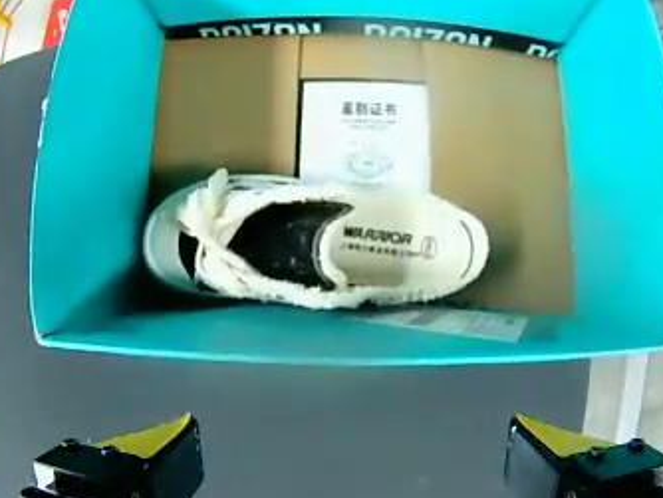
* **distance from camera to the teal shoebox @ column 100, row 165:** 27.4 cm
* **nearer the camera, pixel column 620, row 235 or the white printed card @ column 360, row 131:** pixel column 620, row 235
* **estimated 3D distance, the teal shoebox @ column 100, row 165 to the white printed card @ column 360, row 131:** 21.4 cm
